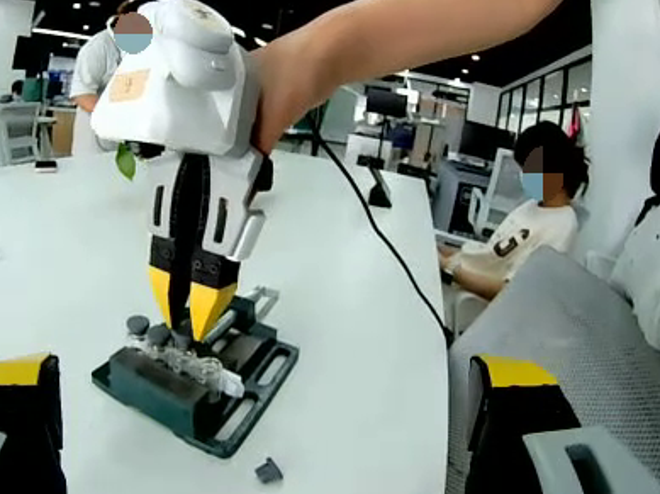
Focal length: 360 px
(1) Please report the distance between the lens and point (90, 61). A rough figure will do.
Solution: Roughly 111 centimeters from the viewpoint.
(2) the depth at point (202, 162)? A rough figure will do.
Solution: Maybe 21 centimeters.
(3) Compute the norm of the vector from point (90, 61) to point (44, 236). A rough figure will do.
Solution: They're about 115 centimeters apart.
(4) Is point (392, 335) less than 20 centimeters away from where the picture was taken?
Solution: no
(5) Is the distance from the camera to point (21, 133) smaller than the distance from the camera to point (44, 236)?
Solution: no
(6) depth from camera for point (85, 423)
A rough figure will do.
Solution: Somewhere near 20 centimeters.
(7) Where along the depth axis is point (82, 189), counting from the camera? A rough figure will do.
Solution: Point (82, 189) sits about 71 centimeters away.
